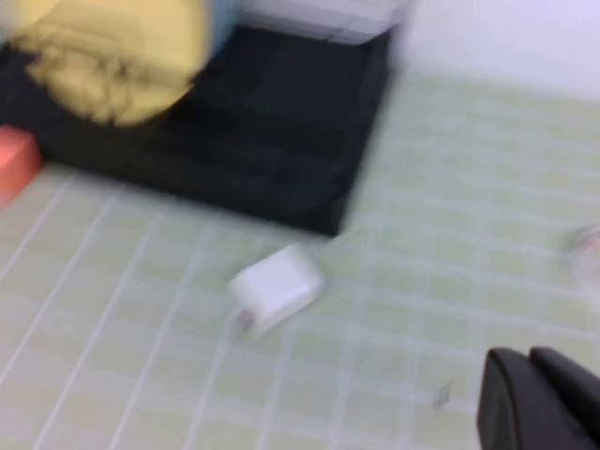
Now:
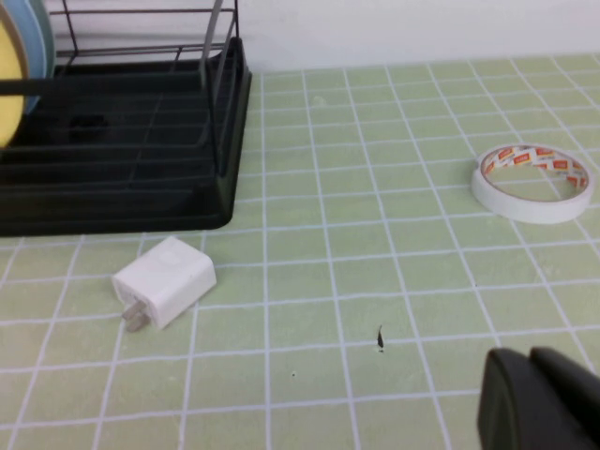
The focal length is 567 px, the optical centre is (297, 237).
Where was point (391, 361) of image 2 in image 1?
[450, 419]
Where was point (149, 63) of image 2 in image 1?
[299, 40]
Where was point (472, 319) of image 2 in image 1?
hidden
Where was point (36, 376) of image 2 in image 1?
[159, 341]
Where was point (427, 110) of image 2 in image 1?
[554, 157]
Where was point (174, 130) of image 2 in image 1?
[309, 127]
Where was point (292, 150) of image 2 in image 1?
[411, 171]
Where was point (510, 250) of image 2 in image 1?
[589, 340]
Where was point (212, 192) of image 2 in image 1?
[331, 210]
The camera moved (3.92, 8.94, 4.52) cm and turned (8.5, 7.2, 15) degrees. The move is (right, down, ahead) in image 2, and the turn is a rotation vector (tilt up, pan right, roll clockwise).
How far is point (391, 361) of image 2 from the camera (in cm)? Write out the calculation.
Match in image 1: (450, 419)
Lens distortion: small
Corrected for the turn = (450, 419) rotated by (-8.5, -7.2, -15) degrees = (436, 470)
Parallax in y = 470 - 361 = 109 px
Pixels from centre = 470 - 237 = 233 px
Depth = (focal length * move down - pixels from centre * move ahead) / parallax = (567 * 8.94 - 233 * 4.52) / 109 = (5068.98 - 1053.16) / 109 = 4015.82 / 109 = 36.8 cm
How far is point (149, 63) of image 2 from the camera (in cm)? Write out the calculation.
Match in image 1: (299, 40)
Lens distortion: small
Corrected for the turn = (299, 40) rotated by (-8.5, -7.2, -15) degrees = (190, 143)
Parallax in y = 143 - 63 = 80 px
Pixels from centre = 143 - 237 = -94 px
Depth = (focal length * move down - pixels from centre * move ahead) / parallax = (567 * 8.94 - (-94) * 4.52) / 80 = (5068.98 - (-424.88)) / 80 = 5493.86 / 80 = 68.7 cm
